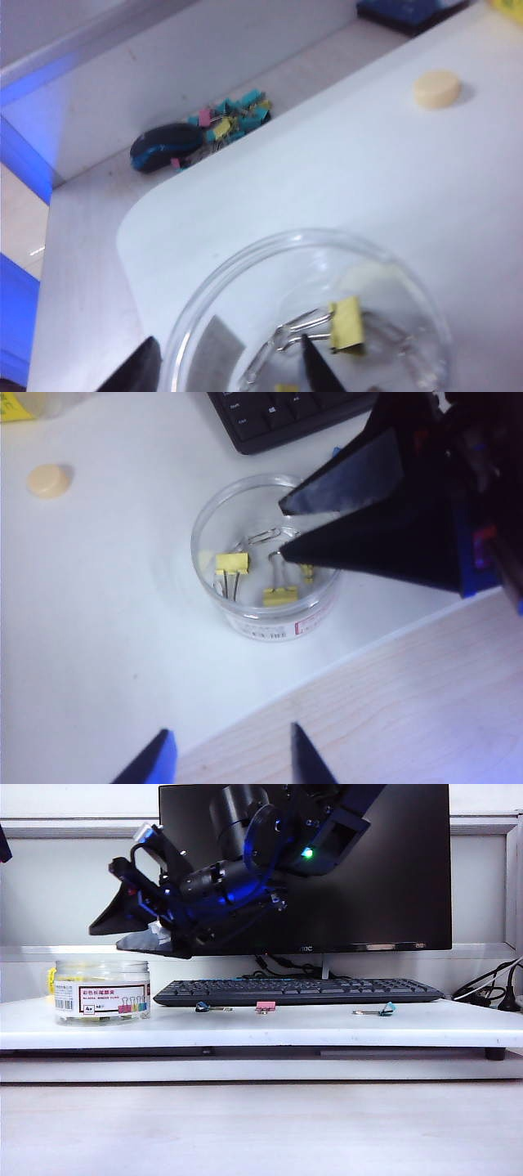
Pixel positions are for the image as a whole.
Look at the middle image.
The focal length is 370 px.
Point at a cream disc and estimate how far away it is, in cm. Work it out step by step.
Position in the image: (47, 479)
Edges: (34, 494), (60, 468)
Apparent size = sqrt((60 - 34)^2 + (494 - 468)^2) = 37 px
True size ≈ 3.3 cm
Depth = focal length * true size / apparent size = 370 * 3.3 / 37 = 33.0 cm
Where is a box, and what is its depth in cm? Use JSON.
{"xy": [202, 533], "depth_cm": 24.5}
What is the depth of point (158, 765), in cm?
8.3
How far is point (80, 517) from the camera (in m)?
0.33
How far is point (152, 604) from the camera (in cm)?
29.2
